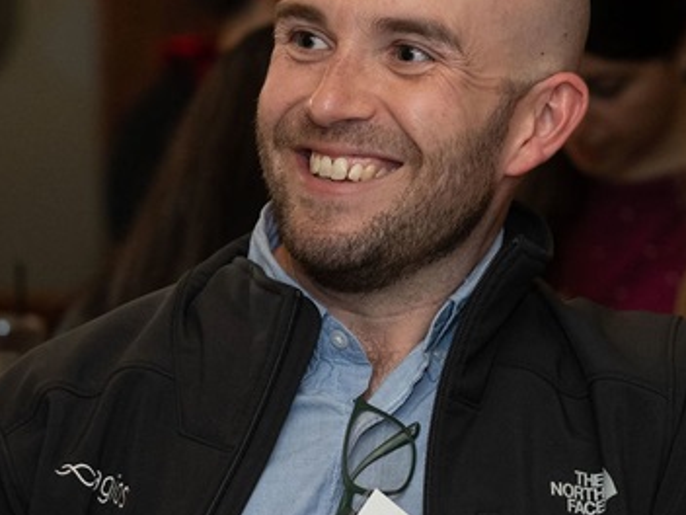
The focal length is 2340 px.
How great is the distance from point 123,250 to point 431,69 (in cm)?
96

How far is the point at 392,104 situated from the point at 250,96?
81 centimetres

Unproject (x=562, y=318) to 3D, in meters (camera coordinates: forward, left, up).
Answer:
(2.21, -0.20, -0.06)

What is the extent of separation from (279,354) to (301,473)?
0.11 meters

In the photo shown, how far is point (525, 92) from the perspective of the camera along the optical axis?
2325 mm

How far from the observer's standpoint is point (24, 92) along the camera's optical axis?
7.31 meters

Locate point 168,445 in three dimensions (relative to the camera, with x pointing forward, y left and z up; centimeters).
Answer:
(212, 16, -17)

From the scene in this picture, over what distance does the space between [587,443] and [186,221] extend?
3.28 feet

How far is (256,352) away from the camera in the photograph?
2.15m

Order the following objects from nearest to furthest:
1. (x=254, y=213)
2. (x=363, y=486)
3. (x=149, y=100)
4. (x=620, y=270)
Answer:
(x=363, y=486)
(x=254, y=213)
(x=620, y=270)
(x=149, y=100)

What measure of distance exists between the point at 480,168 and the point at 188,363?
35 cm

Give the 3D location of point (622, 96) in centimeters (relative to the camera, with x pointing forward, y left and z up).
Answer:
(382, -45, 26)

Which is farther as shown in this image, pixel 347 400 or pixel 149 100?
pixel 149 100

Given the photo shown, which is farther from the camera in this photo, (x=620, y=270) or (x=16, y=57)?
(x=16, y=57)

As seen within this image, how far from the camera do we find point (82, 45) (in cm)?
724

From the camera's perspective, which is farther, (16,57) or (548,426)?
(16,57)

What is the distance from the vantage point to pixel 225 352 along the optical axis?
2.16m

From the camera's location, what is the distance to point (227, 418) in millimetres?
2121

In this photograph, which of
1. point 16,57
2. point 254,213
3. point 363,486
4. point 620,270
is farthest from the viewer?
point 16,57

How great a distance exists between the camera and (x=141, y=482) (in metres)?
2.10

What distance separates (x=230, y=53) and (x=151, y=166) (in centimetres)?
145

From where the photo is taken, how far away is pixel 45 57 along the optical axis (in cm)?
728

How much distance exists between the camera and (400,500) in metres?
2.11
